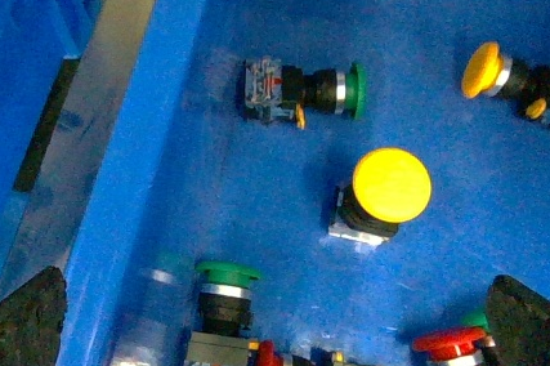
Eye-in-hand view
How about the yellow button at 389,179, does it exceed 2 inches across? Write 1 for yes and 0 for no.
0
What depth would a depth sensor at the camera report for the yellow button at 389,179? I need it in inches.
9.2
